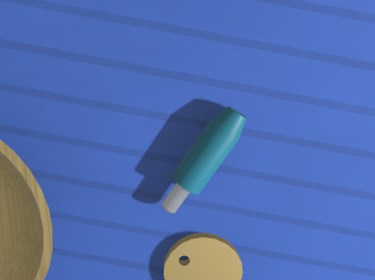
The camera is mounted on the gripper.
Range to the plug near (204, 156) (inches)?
~6.0 in

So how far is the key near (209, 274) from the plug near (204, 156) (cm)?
~4.7 cm

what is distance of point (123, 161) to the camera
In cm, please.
~16.3 cm

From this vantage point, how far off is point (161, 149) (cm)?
~16.3 cm

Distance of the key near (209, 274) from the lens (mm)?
~173 mm

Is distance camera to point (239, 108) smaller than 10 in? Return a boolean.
true

